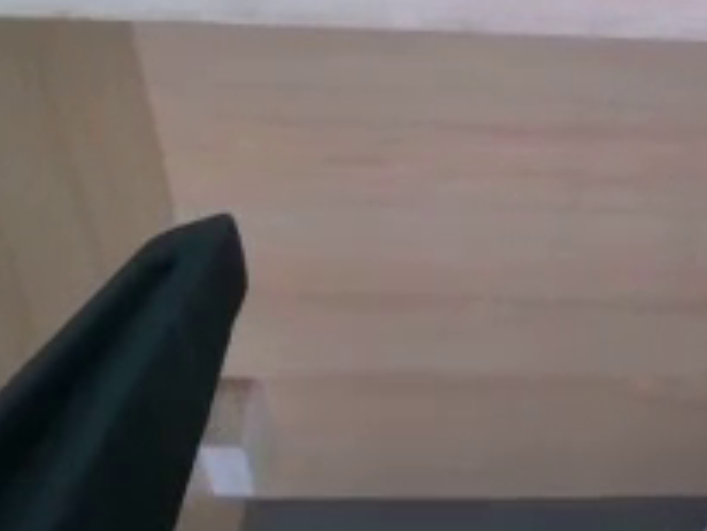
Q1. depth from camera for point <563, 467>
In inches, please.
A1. 45.4 in

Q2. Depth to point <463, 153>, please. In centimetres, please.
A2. 87.0 cm

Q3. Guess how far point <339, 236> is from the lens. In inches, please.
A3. 37.0 in

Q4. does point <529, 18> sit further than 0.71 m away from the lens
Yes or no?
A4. no

